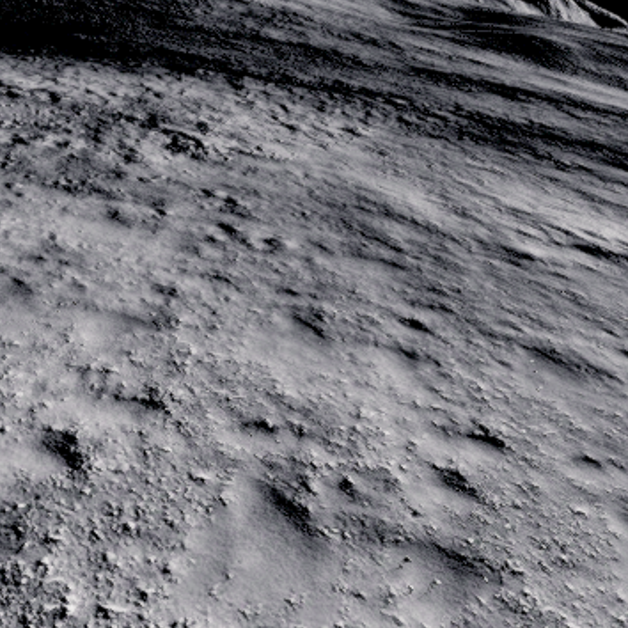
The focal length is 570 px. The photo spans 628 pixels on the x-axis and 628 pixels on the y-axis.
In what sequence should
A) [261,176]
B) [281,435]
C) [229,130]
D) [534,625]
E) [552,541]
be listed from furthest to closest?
1. [229,130]
2. [261,176]
3. [281,435]
4. [552,541]
5. [534,625]

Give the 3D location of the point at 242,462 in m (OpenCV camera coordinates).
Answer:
(-0.73, 1.60, 6.08)

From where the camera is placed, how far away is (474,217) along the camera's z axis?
57.7 feet

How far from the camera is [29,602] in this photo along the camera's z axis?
4409mm

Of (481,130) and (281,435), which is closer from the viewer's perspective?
(281,435)

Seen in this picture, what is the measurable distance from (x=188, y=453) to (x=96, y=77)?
34548 mm

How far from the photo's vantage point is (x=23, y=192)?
14.0 meters

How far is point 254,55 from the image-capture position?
163 feet

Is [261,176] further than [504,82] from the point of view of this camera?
No

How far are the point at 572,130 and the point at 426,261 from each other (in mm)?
28268

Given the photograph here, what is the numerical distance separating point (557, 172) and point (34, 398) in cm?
2525

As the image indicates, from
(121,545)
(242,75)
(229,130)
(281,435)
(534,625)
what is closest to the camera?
(534,625)

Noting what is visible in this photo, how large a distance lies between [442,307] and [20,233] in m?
7.77

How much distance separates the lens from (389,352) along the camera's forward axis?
879 centimetres

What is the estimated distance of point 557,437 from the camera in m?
7.08

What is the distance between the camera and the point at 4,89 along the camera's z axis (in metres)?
28.2

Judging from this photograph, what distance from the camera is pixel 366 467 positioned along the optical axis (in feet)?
20.2

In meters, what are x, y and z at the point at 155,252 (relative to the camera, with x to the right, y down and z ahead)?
(-2.83, -1.04, 11.47)

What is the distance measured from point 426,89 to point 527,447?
42.5 m

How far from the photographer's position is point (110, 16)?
58.5 m

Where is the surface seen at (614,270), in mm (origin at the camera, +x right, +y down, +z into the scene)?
(8273, -1199, 14749)

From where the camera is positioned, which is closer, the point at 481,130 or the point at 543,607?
the point at 543,607

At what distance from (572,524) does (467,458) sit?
1.41m
